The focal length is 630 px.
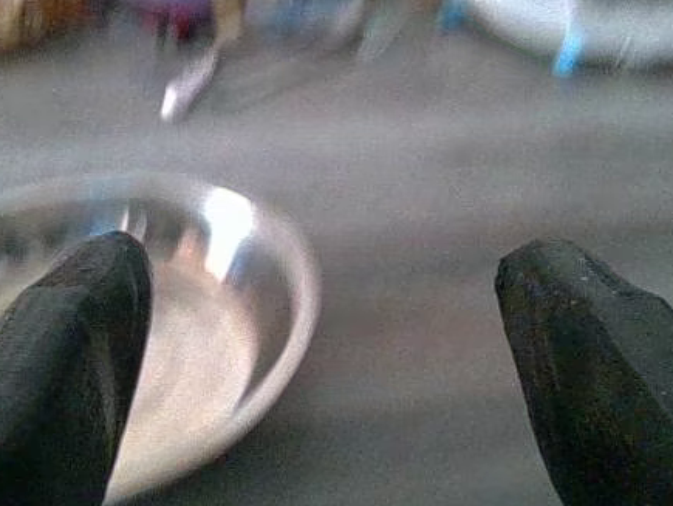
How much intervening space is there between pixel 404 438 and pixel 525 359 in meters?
0.085

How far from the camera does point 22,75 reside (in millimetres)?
407

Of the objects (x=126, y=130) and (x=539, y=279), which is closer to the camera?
(x=539, y=279)

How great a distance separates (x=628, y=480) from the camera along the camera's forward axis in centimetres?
6.9

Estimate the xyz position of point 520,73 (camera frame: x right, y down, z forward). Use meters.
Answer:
(0.121, -0.119, 0.424)

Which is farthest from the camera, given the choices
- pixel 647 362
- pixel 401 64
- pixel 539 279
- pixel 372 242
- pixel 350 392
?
pixel 401 64

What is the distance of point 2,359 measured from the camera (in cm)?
6.1

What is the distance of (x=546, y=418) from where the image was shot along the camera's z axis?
0.089 metres

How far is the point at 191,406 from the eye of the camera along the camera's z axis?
17.8 cm

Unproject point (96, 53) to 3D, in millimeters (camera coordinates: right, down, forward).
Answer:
(-175, -146, 443)

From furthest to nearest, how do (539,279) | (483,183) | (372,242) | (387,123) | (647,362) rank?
1. (387,123)
2. (483,183)
3. (372,242)
4. (539,279)
5. (647,362)

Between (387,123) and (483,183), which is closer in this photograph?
(483,183)

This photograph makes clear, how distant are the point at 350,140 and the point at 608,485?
277mm

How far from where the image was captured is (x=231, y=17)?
47.8 centimetres

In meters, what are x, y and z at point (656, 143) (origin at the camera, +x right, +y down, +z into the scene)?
(0.165, -0.057, 0.341)

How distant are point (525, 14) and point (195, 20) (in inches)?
9.64

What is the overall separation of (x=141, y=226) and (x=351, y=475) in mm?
117

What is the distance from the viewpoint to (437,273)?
0.780 feet

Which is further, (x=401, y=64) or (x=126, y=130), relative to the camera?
(x=401, y=64)

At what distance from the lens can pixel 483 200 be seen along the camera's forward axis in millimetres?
286

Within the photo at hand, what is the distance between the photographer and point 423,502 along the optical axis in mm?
158

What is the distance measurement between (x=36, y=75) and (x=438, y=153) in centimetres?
27.7

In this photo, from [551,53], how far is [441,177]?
209mm
